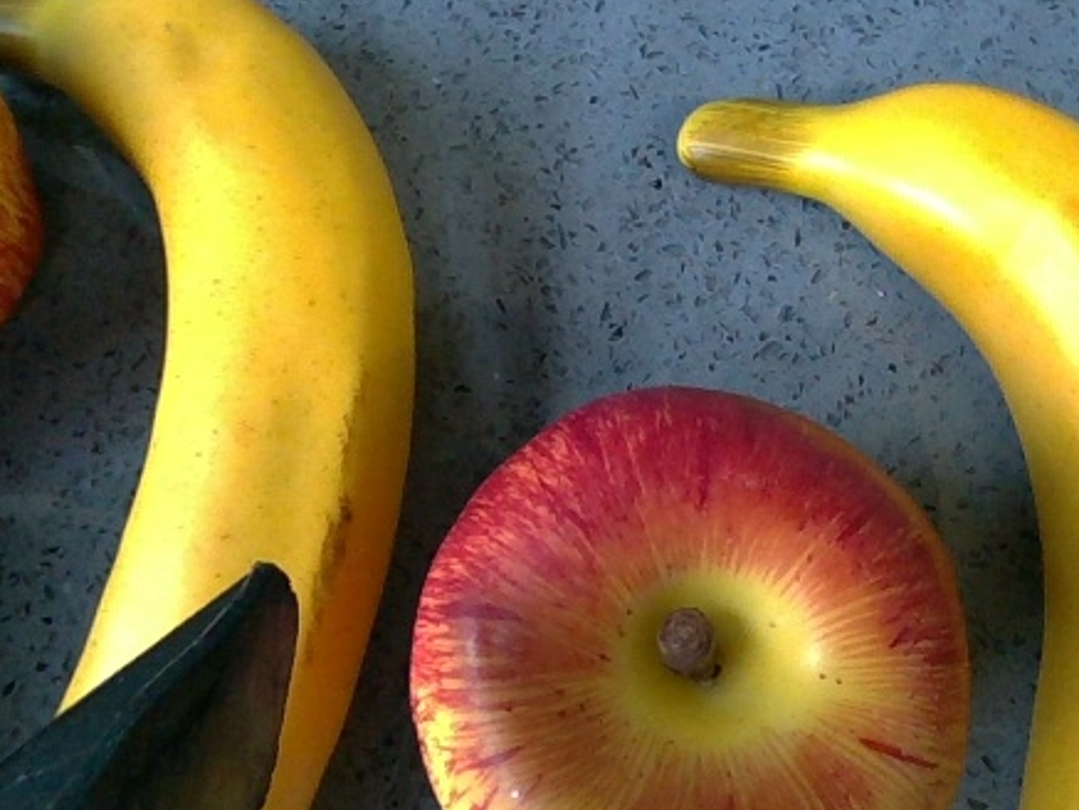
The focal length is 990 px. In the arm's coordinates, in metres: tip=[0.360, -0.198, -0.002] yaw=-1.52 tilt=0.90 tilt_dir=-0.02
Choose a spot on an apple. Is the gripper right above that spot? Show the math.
Apple: at (692, 665)
Where the gripper would land: (662, 616)
Gap right in the picture: about 0.004 m
Gap up in the picture: about -0.005 m
Picture right, in the arm's axes = (cos(yaw), sin(yaw)) = (cos(-1.52), sin(-1.52)) = (0.051, -0.999)
Picture up, in the arm's axes = (-sin(yaw), cos(yaw)) = (0.999, 0.051)
Move = gap right * picture right + gap up * picture up = 0.004 * (0.051, -0.999) + (-0.005) * (0.999, 0.051) = (-0.005, -0.004) m
New position = tip + move = (0.360, -0.198) + (-0.005, -0.004) = (0.355, -0.202) m
Length of the move = sqrt((-0.005)^2 + (-0.004)^2) = 0.006 m
Lined up (within 0.02 m)? 0.006 < 0.02, so yes
